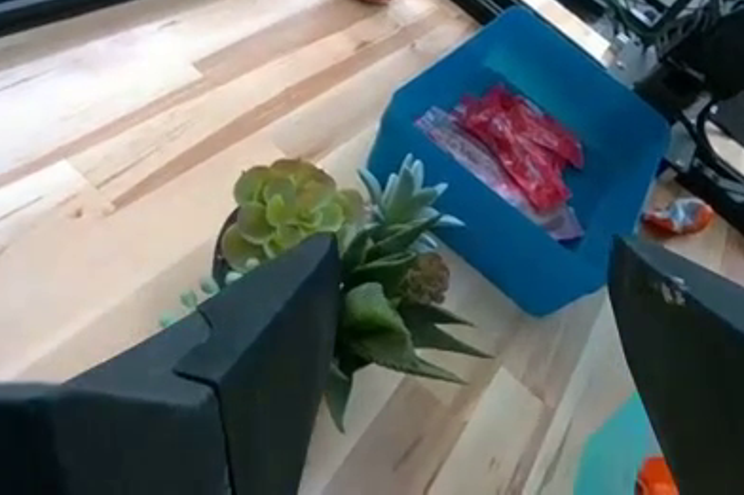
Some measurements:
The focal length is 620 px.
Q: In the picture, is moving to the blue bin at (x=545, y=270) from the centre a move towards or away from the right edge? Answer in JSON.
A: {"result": "towards"}
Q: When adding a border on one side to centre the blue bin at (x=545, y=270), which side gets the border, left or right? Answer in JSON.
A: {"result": "right"}
